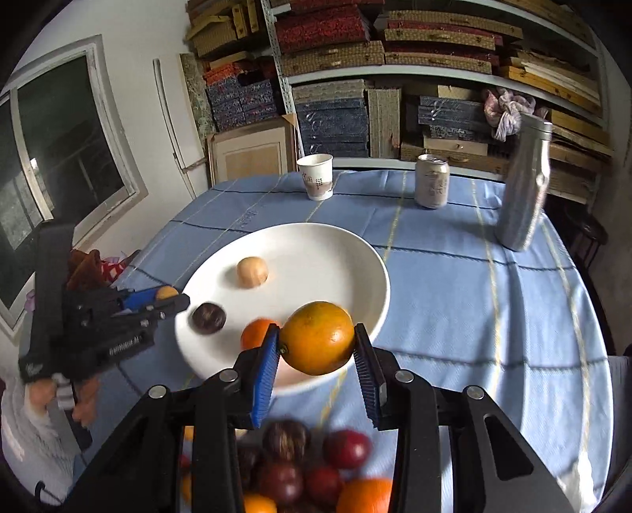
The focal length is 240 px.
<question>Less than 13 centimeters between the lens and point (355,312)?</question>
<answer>nope</answer>
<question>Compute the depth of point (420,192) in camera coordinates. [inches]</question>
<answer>15.6 inches from the camera.</answer>
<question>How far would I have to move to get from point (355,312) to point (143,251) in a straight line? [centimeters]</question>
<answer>My estimate is 49.2 centimeters.</answer>
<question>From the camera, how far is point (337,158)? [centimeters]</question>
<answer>It's about 128.4 centimeters away.</answer>
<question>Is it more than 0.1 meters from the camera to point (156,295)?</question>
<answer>yep</answer>
